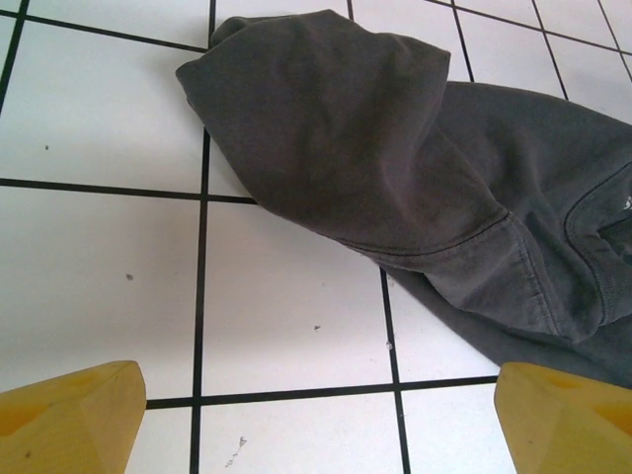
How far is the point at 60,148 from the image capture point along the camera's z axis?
0.631ft

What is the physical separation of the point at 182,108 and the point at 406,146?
13.0 cm

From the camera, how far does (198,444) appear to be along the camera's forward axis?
6.54 inches

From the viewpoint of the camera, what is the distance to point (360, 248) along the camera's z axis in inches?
8.26

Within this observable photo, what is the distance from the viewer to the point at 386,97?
0.741 ft

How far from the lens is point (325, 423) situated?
0.18 meters

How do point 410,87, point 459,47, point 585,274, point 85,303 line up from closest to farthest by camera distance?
point 85,303 < point 410,87 < point 585,274 < point 459,47

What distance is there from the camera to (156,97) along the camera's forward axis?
0.22m

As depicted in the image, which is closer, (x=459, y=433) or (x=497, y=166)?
(x=459, y=433)

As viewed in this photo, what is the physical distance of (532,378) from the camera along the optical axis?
0.264 ft

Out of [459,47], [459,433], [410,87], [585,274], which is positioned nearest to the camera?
[459,433]

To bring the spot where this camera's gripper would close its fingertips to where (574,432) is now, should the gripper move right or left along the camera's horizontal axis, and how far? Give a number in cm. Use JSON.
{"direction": "right", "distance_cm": 4.4}

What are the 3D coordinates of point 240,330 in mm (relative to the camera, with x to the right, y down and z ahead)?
(-35, 44, 188)

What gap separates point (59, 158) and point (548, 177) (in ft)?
1.02

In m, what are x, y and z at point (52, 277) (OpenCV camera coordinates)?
(-0.116, 0.017, 0.171)

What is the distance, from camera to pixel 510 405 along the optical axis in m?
0.09

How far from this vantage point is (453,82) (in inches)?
11.05

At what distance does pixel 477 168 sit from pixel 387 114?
85mm

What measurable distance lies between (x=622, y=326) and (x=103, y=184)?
0.33 metres

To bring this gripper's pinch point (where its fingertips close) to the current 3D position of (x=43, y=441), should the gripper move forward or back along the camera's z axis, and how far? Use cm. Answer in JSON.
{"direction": "back", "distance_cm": 3.2}

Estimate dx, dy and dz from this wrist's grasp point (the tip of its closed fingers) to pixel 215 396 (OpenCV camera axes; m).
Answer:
(-0.046, 0.036, 0.081)

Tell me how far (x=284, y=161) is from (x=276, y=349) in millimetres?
100

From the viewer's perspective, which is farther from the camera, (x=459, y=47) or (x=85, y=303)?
(x=459, y=47)

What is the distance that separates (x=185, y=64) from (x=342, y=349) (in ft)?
0.58

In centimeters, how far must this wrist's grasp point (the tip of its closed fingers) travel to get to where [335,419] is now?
10.7

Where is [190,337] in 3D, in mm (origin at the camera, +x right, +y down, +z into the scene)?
(-57, 45, 180)

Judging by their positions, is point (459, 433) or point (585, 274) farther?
point (585, 274)
